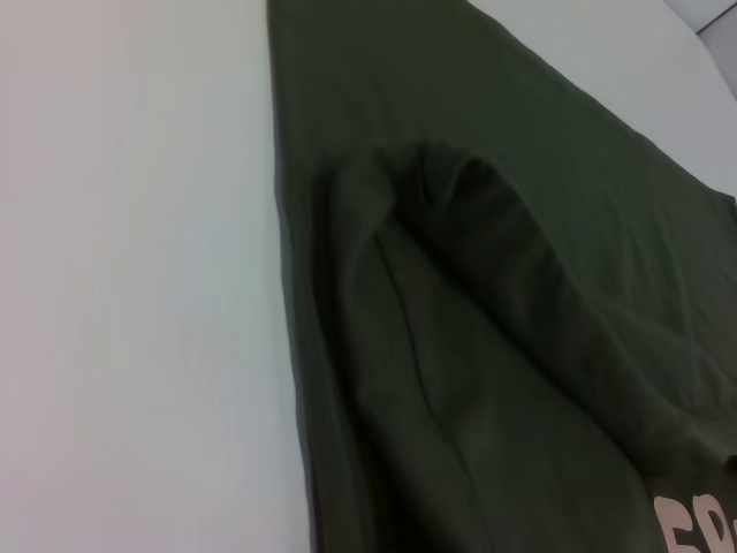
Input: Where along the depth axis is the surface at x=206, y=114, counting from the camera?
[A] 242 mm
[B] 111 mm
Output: [A]
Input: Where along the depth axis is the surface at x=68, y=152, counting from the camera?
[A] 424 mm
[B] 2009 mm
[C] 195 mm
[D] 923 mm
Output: [C]
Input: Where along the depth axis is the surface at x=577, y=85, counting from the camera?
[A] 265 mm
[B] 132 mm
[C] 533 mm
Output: [C]
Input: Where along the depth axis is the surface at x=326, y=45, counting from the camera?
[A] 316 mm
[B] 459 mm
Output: [A]
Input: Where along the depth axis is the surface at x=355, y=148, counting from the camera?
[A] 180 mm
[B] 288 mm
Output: [B]
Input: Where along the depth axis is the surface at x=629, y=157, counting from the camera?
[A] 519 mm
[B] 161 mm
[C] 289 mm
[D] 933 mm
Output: [A]
